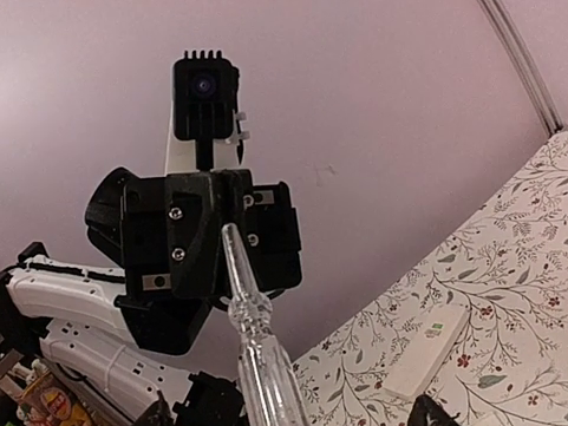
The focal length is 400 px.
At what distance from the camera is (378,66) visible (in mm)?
617

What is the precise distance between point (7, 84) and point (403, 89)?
2.144 feet

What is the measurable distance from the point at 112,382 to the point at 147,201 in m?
0.313

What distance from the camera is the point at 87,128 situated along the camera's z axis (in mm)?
563

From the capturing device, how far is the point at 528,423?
0.293 meters

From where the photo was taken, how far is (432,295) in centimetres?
54.7

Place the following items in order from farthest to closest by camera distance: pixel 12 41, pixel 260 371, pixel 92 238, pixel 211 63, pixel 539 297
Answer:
1. pixel 12 41
2. pixel 539 297
3. pixel 92 238
4. pixel 211 63
5. pixel 260 371

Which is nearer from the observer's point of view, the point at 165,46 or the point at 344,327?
the point at 165,46

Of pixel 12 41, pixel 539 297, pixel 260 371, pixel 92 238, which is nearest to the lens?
pixel 260 371

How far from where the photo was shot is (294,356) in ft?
2.296

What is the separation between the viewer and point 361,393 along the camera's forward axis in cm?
47.8

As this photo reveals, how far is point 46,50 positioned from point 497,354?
0.751m

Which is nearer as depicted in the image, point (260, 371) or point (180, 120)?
point (260, 371)

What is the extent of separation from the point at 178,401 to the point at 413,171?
0.511 meters

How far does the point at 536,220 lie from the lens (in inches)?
20.08

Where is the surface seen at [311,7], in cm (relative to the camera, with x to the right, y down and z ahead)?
(4.3, -32.3, 57.9)

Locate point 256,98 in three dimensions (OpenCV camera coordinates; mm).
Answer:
(-41, -174, 597)

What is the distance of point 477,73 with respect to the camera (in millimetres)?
649

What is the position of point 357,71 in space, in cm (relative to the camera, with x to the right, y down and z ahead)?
(11.7, -22.7, 61.3)

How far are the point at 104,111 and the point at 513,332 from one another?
0.632 metres

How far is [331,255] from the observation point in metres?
0.671

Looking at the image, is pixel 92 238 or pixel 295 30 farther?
pixel 295 30

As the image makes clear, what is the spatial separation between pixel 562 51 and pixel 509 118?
174mm
